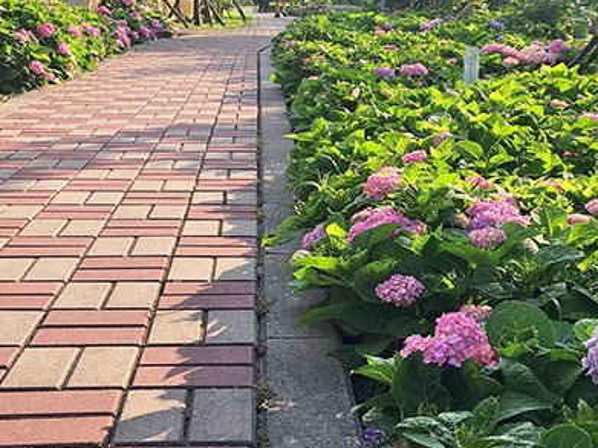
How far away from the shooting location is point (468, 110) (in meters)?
4.88

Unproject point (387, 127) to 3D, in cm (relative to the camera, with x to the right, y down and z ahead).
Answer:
(44, -48, 490)

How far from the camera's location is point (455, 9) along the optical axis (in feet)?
45.5

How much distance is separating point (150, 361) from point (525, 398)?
1.26 metres

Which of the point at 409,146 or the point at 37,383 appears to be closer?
the point at 37,383

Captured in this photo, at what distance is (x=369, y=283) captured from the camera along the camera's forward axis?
282 cm

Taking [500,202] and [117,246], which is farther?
[117,246]

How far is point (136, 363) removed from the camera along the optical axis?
9.47 ft

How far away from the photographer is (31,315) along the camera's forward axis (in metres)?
3.27

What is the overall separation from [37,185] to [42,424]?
2.87 meters

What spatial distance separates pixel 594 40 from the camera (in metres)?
7.20

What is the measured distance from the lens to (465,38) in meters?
9.22

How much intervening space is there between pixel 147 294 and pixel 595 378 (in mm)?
1871

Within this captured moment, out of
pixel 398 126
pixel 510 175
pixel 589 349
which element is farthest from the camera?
pixel 398 126

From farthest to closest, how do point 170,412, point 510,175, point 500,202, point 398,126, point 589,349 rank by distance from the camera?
point 398,126 → point 510,175 → point 500,202 → point 170,412 → point 589,349

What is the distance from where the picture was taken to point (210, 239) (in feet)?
13.8

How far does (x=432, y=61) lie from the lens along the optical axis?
24.8ft

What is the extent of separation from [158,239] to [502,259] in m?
1.94

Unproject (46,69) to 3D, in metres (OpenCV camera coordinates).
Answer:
(-2.41, -1.48, 9.51)

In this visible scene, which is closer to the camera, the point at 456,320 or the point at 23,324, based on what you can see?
the point at 456,320

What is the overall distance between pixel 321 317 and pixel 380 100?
3.11 meters

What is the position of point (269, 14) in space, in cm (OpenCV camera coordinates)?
(-113, -815, 3834)

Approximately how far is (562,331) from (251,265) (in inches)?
68.4
